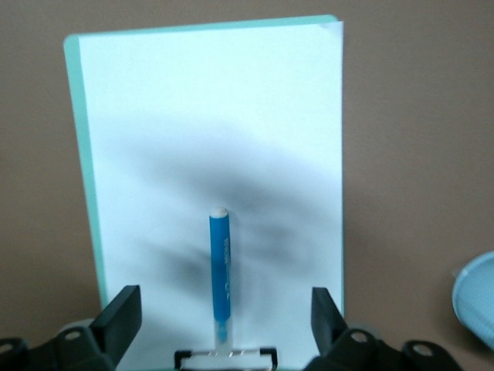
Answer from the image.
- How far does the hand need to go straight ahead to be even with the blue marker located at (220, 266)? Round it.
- around 9 centimeters
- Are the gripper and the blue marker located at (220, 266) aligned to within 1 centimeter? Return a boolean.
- false
